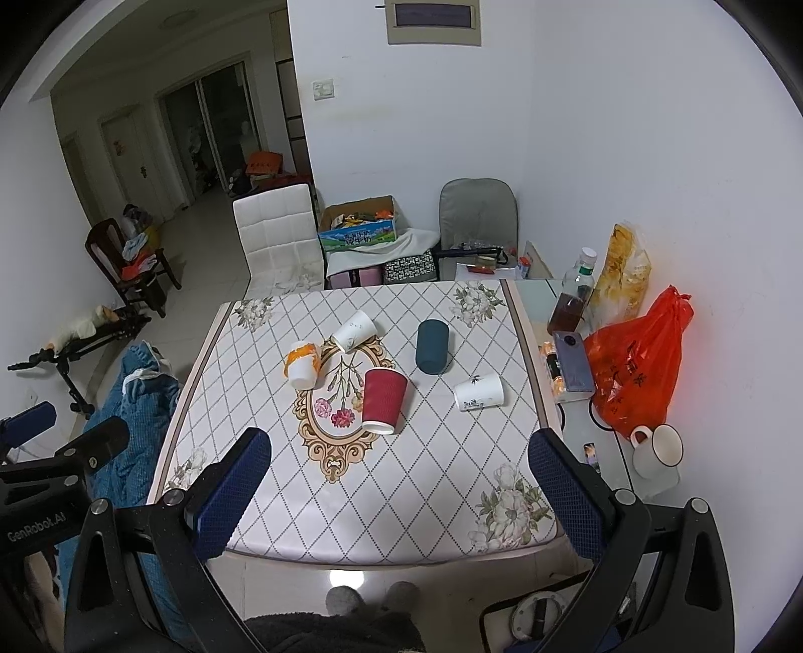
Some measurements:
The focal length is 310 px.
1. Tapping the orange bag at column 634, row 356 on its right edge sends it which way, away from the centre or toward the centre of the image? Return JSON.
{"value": "toward the centre"}
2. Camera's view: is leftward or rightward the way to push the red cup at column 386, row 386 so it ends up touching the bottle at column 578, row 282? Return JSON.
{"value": "rightward"}
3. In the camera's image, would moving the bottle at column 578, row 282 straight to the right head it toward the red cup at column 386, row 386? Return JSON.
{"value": "no"}
